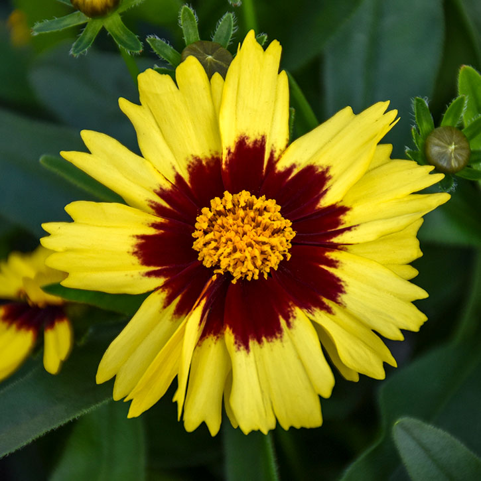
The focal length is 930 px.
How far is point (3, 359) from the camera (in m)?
0.128
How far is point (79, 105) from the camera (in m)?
0.167
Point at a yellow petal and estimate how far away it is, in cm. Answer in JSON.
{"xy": [256, 98], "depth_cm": 11.9}
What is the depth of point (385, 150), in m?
0.124
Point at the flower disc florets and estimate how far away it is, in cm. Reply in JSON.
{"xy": [243, 235], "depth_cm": 12.3}
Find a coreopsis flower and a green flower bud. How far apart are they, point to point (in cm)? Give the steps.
Coreopsis flower: at (248, 244), depth ≈ 12.2 cm
Green flower bud: at (209, 56), depth ≈ 12.1 cm
Difference in the image plane ≈ 2.5 cm
Depth difference = 12.2 − 12.1 = 0.1 cm
Total distance = √(difference in the image plane² + depth difference²) = √(2.5² + 0.1²) = 2.5 cm
